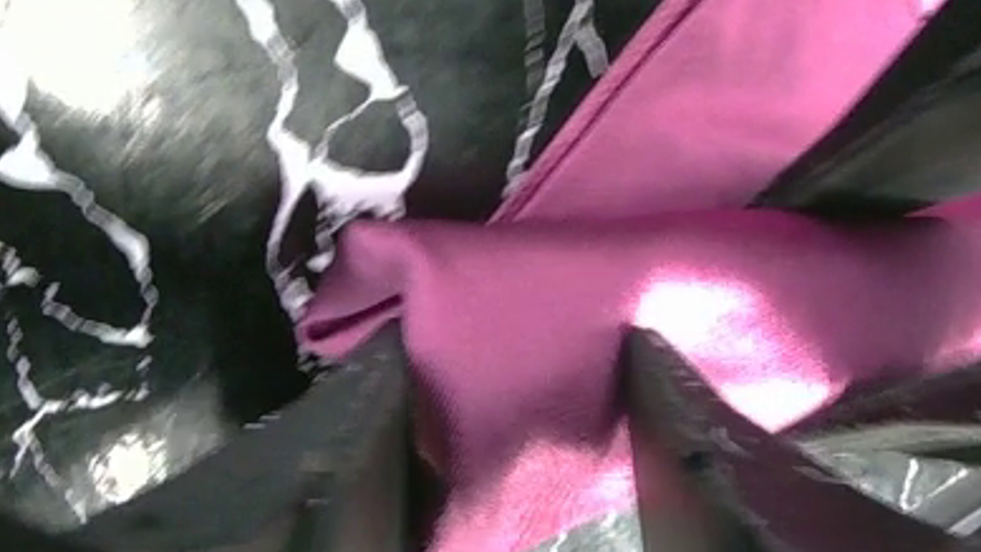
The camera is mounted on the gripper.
Whether the cloth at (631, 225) is to the gripper's right.
Answer: yes
How far must I push the gripper forward so the fingertips line up with the cloth? A rough figure will do.
Answer: 1 in or so.
